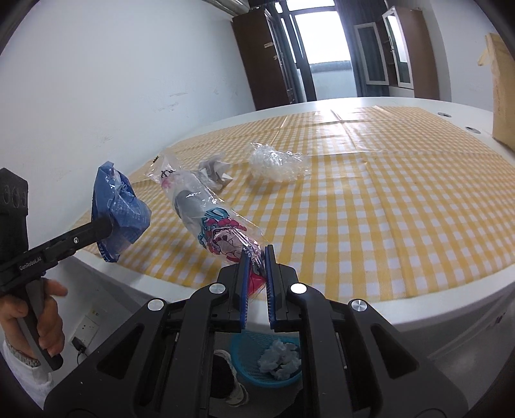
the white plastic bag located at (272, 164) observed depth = 25.9 centimeters.
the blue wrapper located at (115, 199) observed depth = 15.1 centimeters.
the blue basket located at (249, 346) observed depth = 59.0 centimeters.
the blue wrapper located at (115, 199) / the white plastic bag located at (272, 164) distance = 19.3 centimeters.
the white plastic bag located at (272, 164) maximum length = 9.6 centimeters.
